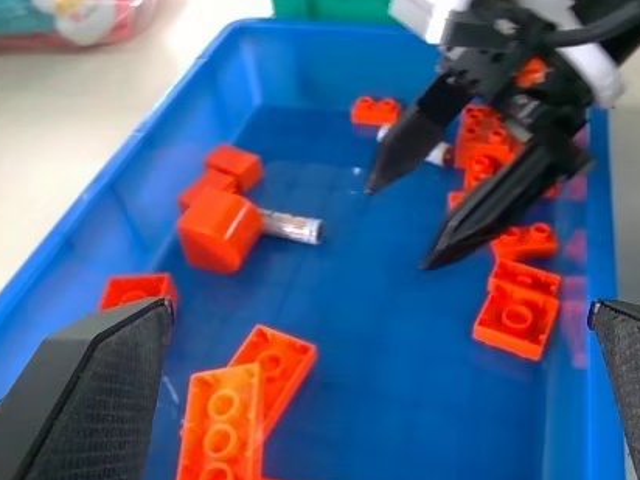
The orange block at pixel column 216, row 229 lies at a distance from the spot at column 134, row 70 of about 25.2 cm.
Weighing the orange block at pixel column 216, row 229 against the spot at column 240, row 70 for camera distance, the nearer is the orange block at pixel column 216, row 229.
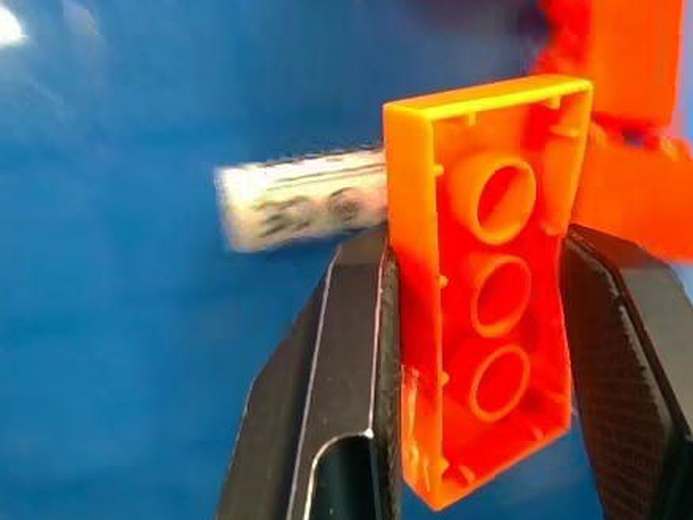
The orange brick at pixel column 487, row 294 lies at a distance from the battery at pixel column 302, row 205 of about 4.4 cm.
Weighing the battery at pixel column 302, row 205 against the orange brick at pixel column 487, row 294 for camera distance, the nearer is the orange brick.
